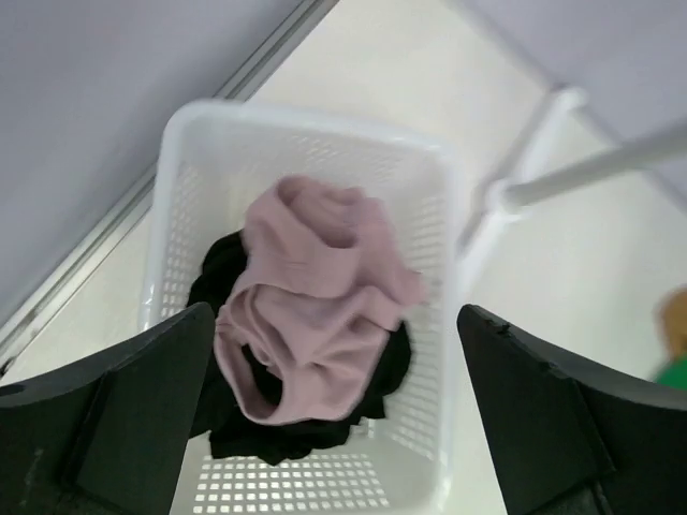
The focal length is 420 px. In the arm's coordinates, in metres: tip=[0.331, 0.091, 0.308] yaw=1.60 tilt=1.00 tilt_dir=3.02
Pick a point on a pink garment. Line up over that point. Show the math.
Pink garment: at (318, 299)
Going straight down, the gripper lands at: (290, 311)
Offset right in the image: about 0.021 m
Offset up in the image: about 0.009 m
Image right, in the arm's axes = (cos(yaw), sin(yaw)) = (cos(1.60), sin(1.60)) = (-0.029, 1.000)
Image up, in the arm's axes = (-sin(yaw), cos(yaw)) = (-1.000, -0.029)
Move = offset right * image right + offset up * image up = 0.021 * (-0.029, 1.000) + 0.009 * (-1.000, -0.029) = (-0.010, 0.021) m
Target = tip + move = (0.331, 0.091) + (-0.010, 0.021) = (0.321, 0.112) m
Distance to move = sqrt((-0.010)^2 + 0.021^2) = 0.023 m
Lined up before the move (within 0.02 m)? 0.023 >= 0.02, so no
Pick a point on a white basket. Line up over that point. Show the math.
White basket: at (225, 149)
Going straight down, the gripper lands at: (290, 311)
Offset right in the image: about -0.058 m
Offset up in the image: about 0.150 m
Image right, in the arm's axes = (cos(yaw), sin(yaw)) = (cos(1.60), sin(1.60)) = (-0.029, 1.000)
Image up, in the arm's axes = (-sin(yaw), cos(yaw)) = (-1.000, -0.029)
Move = offset right * image right + offset up * image up = -0.058 * (-0.029, 1.000) + 0.150 * (-1.000, -0.029) = (-0.148, -0.062) m
Target = tip + move = (0.331, 0.091) + (-0.148, -0.062) = (0.183, 0.029) m
Distance to move = sqrt((-0.148)^2 + (-0.062)^2) = 0.160 m
Lined up before the move (within 0.02 m)? 0.160 >= 0.02, so no
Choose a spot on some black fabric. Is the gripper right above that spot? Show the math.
Black fabric: at (234, 435)
Going straight down, the gripper lands at: (290, 311)
Offset right in the image: about -0.040 m
Offset up in the image: about -0.114 m
Image right, in the arm's axes = (cos(yaw), sin(yaw)) = (cos(1.60), sin(1.60)) = (-0.029, 1.000)
Image up, in the arm's axes = (-sin(yaw), cos(yaw)) = (-1.000, -0.029)
Move = offset right * image right + offset up * image up = -0.040 * (-0.029, 1.000) + (-0.114) * (-1.000, -0.029) = (0.115, -0.037) m
Target = tip + move = (0.331, 0.091) + (0.115, -0.037) = (0.446, 0.054) m
Distance to move = sqrt(0.115^2 + (-0.037)^2) = 0.121 m
Lined up (within 0.02 m)? 0.121 >= 0.02, so no
